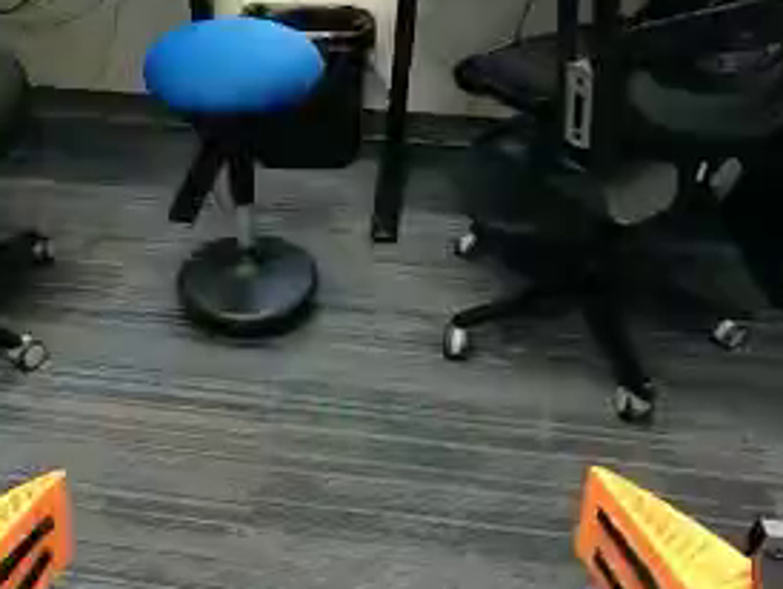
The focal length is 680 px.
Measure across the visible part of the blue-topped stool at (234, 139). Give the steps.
Real size ≈ 60.0 cm
Edge pixels: (234, 18), (234, 333)
Size in the image = 333 − 18 = 315 px
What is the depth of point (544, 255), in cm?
165.9
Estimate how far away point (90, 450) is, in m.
1.262
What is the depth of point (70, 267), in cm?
168.5
